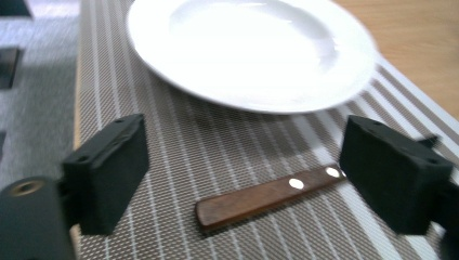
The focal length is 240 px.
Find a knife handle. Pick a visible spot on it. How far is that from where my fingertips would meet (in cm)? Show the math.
Where the fingertips would meet: at (250, 143), depth ~ 11.2 cm
Knife handle: at (267, 194), depth ~ 13.7 cm
Ahead = object depth - fingertip depth = 13.7 - 11.2 = 2.5 cm
Right of the fingertips ~ 1.2 cm
Down from the fingertips ~ 3.1 cm
Distance = sqrt(ahead**2 + right**2 + down**2) = sqrt(2.5**2 + 1.2**2 + 3.1**2) = 4.2 cm
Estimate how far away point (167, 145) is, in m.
0.16
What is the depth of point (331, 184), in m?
0.15
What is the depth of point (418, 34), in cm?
30.6
